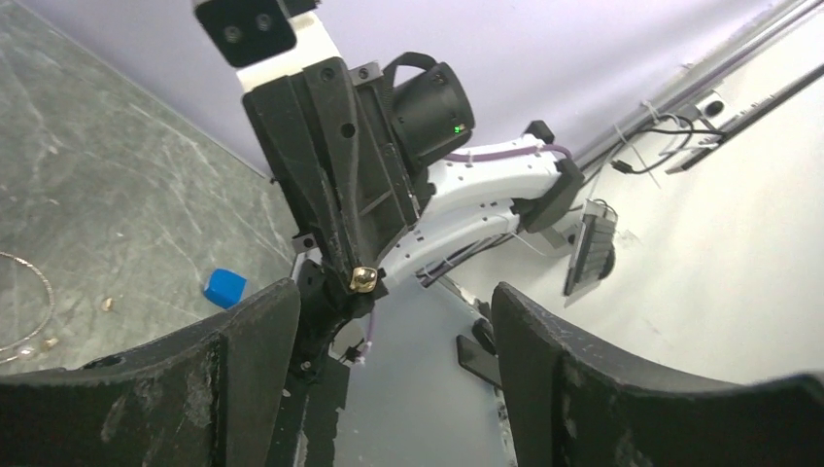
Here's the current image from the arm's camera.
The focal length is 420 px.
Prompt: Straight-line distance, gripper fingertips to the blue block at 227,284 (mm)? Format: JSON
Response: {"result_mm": 428}

